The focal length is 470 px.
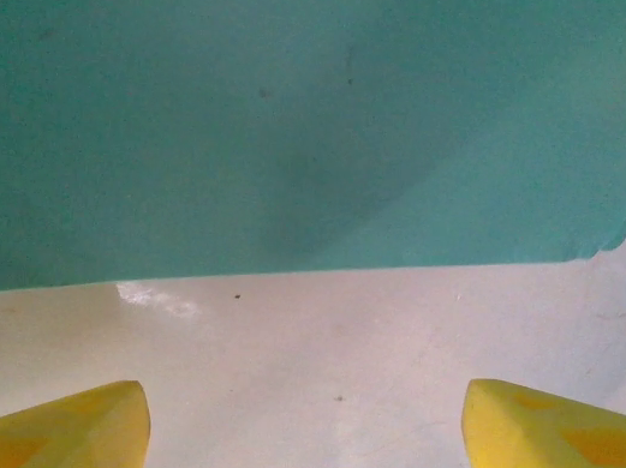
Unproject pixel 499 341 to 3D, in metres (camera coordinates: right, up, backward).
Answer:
(0.071, -0.041, -0.183)

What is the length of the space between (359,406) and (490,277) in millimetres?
61

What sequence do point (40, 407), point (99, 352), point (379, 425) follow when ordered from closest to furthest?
1. point (40, 407)
2. point (99, 352)
3. point (379, 425)

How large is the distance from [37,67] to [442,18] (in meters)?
0.081

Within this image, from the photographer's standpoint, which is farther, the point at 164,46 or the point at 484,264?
the point at 484,264

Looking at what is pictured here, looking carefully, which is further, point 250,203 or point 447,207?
point 447,207

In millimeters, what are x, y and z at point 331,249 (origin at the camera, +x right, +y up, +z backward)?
(4, -4, -120)

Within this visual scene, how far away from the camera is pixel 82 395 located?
82mm

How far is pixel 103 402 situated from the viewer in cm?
8.0

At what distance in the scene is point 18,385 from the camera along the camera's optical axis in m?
0.097

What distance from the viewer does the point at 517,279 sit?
0.552ft

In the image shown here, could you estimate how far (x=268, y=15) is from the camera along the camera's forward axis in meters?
0.086

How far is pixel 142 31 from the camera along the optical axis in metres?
0.077

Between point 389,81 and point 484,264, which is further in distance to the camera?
point 484,264

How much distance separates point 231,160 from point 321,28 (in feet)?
0.103

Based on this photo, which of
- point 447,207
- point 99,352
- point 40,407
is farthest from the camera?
point 447,207

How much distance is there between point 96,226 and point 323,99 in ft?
0.172

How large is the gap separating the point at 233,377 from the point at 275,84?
0.076m

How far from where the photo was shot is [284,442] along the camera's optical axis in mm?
149

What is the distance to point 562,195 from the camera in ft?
0.514

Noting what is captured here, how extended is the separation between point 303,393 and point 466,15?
0.110m

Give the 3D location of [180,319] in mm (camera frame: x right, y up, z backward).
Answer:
(-31, -20, -108)

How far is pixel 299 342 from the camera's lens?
131mm
